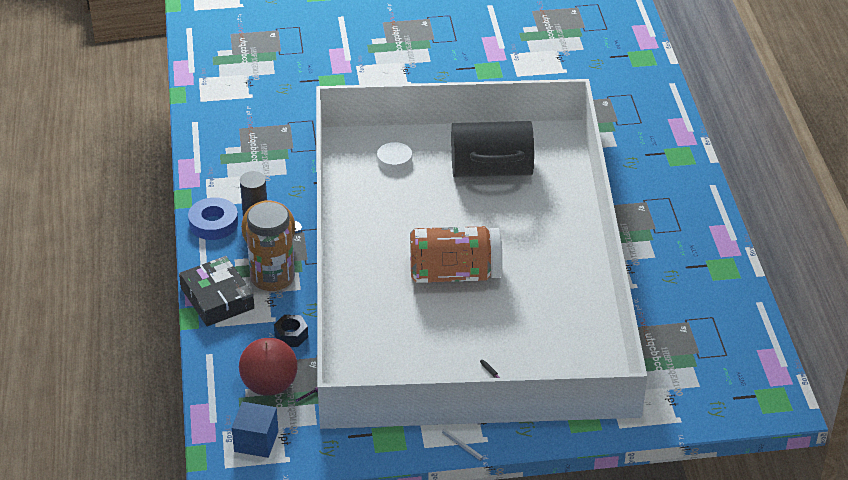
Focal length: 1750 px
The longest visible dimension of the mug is 0.4 ft.
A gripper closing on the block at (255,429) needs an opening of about 0.2 ft.
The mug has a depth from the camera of 8.1 ft.
